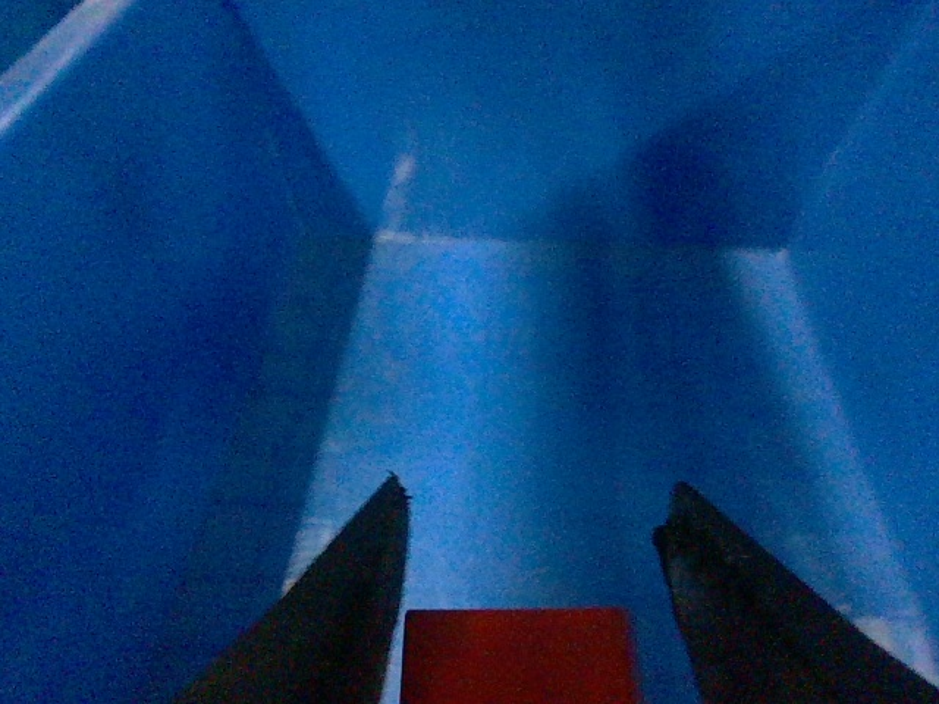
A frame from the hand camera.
**fingertips—the magnetic block at (521, 654) distance?
(A) 2.2 inches (B) 4.5 inches (C) 1.1 inches**
(C) 1.1 inches

